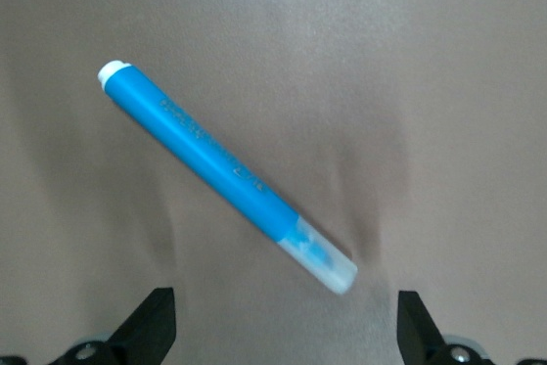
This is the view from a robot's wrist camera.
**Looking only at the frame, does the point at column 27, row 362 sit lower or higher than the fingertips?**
Lower.

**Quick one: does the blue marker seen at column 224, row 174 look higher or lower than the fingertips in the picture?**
Higher.

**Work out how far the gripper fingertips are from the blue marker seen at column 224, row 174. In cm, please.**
About 6.2cm.

